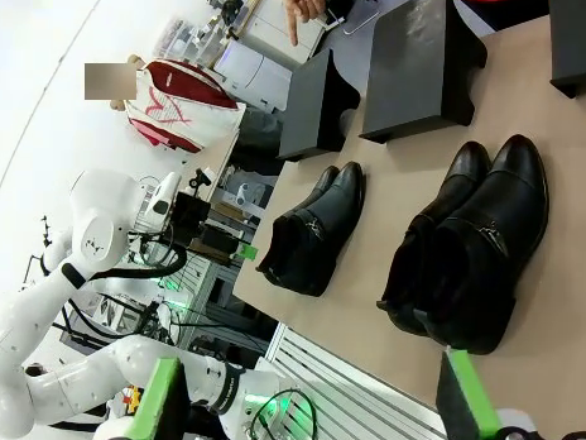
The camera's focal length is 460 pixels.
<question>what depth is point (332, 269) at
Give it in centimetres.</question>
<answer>The depth is 83.3 cm.</answer>
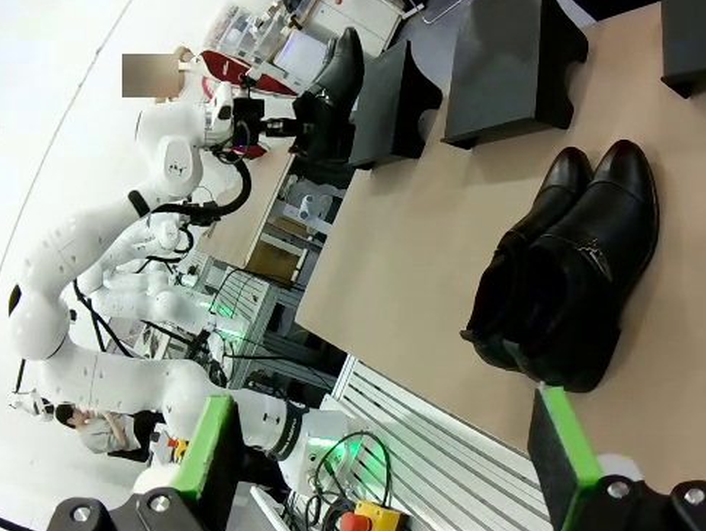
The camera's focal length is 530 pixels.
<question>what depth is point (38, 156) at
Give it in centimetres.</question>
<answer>The depth is 399.4 cm.</answer>
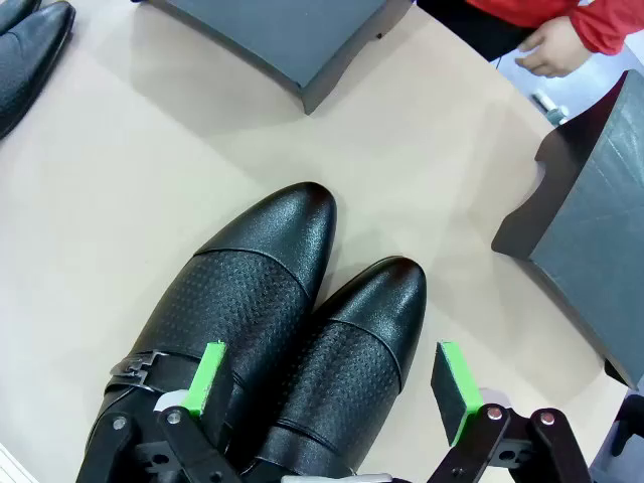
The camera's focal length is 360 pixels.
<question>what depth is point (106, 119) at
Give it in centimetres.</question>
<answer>The depth is 25.2 cm.</answer>
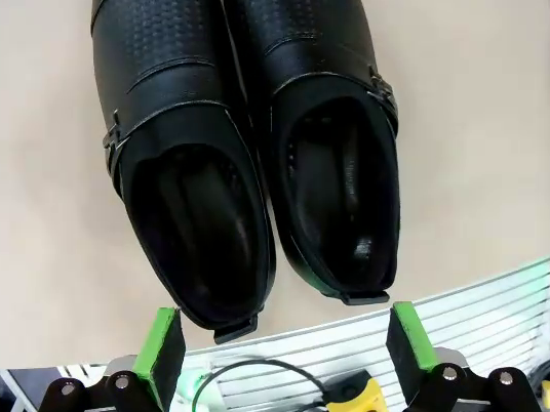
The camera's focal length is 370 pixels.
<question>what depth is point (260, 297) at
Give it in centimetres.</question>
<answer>The depth is 18.9 cm.</answer>
